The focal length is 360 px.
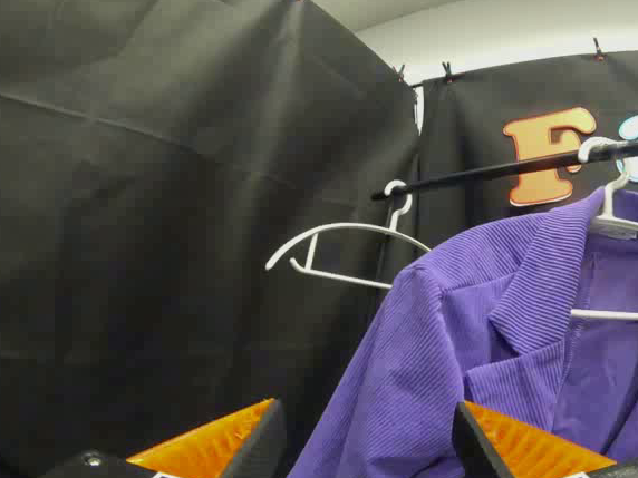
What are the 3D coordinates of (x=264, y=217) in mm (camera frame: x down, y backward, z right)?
(-48, -718, -111)

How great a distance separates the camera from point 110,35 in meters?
0.44

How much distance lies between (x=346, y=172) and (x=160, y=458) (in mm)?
880

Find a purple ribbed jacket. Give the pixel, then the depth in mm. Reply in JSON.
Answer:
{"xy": [487, 390], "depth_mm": 245}

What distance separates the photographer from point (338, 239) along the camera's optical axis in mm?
886

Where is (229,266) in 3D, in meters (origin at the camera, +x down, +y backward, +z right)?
(0.059, -0.654, -0.170)

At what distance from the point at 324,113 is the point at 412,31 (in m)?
1.88

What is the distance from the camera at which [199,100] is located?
593 mm

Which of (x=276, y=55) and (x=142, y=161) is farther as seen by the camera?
(x=276, y=55)

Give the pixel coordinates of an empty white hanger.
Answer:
[342,252]

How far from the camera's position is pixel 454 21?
5.944ft

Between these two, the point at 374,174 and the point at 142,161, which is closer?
the point at 142,161

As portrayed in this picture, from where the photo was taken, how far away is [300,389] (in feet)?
2.54

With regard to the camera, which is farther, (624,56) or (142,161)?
(624,56)

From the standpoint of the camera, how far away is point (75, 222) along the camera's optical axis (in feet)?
1.46

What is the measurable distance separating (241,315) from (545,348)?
55.0cm

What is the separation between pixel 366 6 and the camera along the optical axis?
2.06 m

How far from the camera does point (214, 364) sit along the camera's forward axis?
619 millimetres

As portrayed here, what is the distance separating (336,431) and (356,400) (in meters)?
0.05
